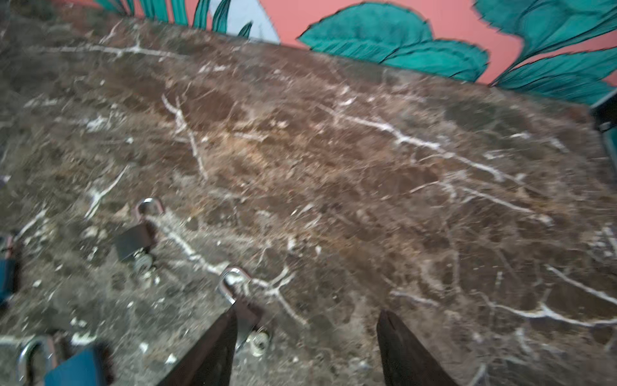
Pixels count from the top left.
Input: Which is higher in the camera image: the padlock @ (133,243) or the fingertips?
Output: the padlock @ (133,243)
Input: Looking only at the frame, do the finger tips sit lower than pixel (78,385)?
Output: no
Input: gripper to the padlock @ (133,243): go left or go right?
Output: left
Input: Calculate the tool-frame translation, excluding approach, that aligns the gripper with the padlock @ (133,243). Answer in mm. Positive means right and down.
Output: (-176, 51)
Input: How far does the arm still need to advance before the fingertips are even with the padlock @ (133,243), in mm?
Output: 122
